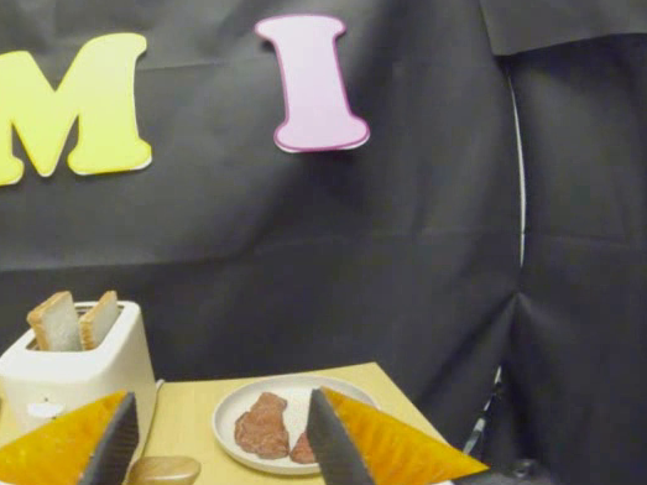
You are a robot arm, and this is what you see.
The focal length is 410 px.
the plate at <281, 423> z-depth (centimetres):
44.1
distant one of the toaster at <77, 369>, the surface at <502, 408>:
surface at <502, 408>
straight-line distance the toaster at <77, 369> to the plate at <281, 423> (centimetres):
25.8
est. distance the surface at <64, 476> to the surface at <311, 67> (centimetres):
71.8
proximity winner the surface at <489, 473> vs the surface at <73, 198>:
surface at <489, 473>
